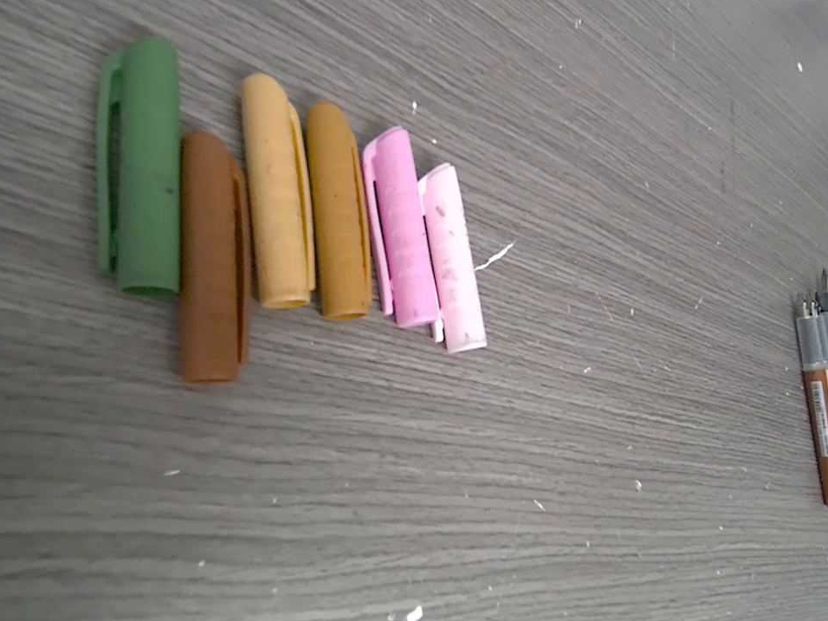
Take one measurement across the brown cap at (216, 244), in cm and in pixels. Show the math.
Real size ≈ 5.8 cm
Edge pixels: (215, 382), (217, 138)
Size in the image = √((217 − 215)² + (382 − 138)²) = 244 px
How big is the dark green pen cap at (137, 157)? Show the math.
Real size ≈ 5.7 cm
Edge pixels: (137, 42), (139, 293)
Size in the image = √((139 − 137)² + (293 − 42)²) = 251 px
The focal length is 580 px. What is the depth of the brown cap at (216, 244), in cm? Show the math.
Depth = focal length × real size ÷ size in the image = 580 × 5.8 ÷ 244 = 13.8 cm
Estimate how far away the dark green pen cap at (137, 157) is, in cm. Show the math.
Depth = focal length × real size ÷ size in the image = 580 × 5.7 ÷ 251 = 13.2 cm
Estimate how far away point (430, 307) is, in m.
0.180
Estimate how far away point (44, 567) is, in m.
0.125
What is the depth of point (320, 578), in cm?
16.0
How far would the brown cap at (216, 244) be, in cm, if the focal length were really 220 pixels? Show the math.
Depth = focal length × real size ÷ size in the image = 220 × 5.8 ÷ 244 = 5.2 cm
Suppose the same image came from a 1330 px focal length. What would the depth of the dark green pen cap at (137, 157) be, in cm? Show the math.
Depth = focal length × real size ÷ size in the image = 1330 × 5.7 ÷ 251 = 30.2 cm
